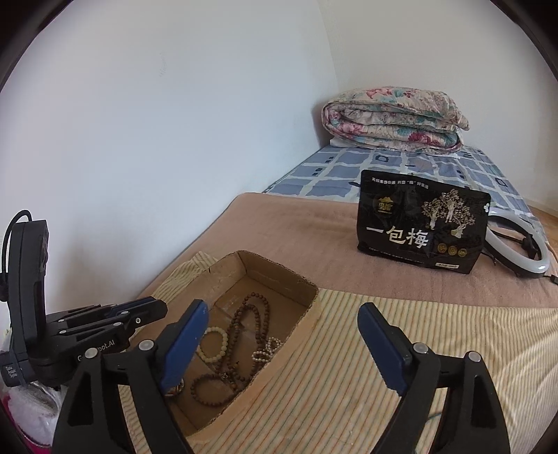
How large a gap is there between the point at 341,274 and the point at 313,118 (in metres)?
0.917

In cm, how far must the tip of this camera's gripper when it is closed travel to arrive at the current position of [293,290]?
18.2

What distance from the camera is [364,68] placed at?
98.4 centimetres

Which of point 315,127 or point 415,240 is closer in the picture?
point 415,240

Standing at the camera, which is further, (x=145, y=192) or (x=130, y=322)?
(x=145, y=192)

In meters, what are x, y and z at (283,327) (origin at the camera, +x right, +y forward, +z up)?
(0.004, 0.288, -0.120)

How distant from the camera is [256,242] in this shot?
0.471 meters

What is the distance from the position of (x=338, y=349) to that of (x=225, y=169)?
0.540 m

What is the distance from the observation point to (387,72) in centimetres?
92.7

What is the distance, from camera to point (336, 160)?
85.2 centimetres

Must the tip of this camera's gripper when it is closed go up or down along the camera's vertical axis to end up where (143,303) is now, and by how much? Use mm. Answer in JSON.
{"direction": "down", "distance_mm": 20}

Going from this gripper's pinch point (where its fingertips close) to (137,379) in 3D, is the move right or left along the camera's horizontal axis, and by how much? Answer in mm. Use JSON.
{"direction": "left", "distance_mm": 50}

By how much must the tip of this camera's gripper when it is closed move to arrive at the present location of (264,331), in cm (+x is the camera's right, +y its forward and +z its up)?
(-2.4, 15.4, -8.8)

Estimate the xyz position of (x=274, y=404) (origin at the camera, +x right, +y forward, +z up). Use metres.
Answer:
(-0.008, 0.206, -0.195)

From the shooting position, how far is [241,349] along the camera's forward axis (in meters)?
0.270

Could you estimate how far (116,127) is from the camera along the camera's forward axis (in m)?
0.293

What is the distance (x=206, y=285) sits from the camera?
0.330m

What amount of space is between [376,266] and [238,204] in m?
0.418

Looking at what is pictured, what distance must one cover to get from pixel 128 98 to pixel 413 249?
0.630m

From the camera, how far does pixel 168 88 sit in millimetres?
356

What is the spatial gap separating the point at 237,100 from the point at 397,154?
73.1 cm

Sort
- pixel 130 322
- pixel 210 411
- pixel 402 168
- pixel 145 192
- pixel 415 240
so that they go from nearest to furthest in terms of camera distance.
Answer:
pixel 130 322 → pixel 210 411 → pixel 415 240 → pixel 145 192 → pixel 402 168

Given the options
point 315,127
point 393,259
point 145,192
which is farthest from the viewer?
point 315,127

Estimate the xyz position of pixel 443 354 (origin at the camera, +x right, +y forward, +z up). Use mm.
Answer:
(214, 193, -147)

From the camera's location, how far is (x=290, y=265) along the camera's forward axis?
39.4 centimetres

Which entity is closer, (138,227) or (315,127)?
(138,227)

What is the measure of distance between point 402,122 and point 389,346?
105.8cm
